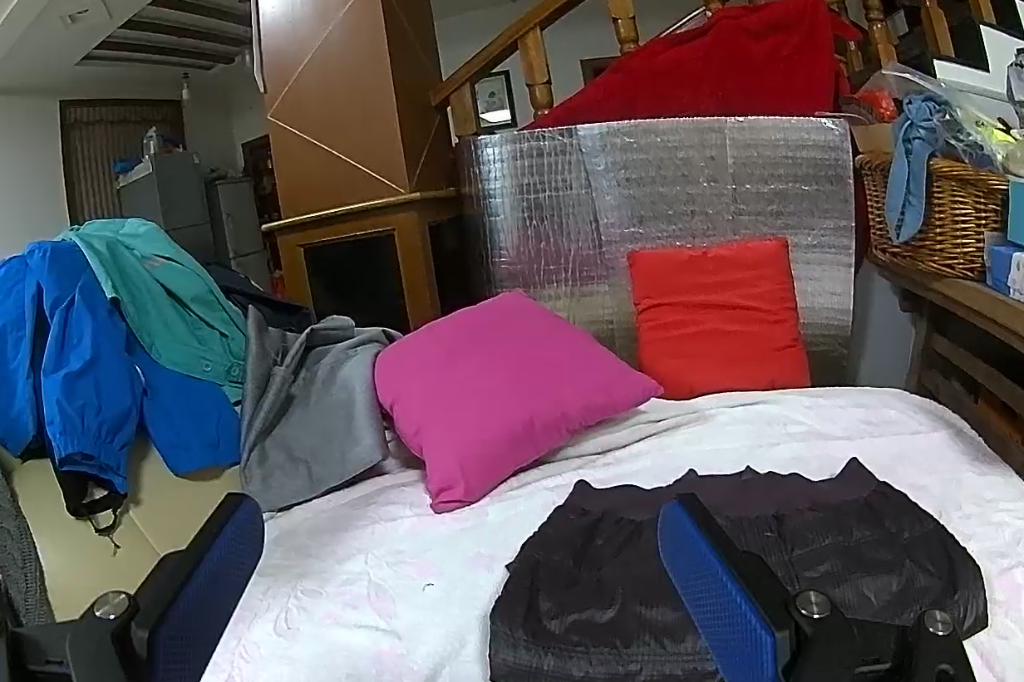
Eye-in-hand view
Q1. Compared with the pink cushion seen at 496,383, which side is the red cushion seen at 717,312 on in the image, left or right?
A1. right

Q2. Does the width of the pink cushion seen at 496,383 exceed 0.15m? Yes or no?
A2. yes

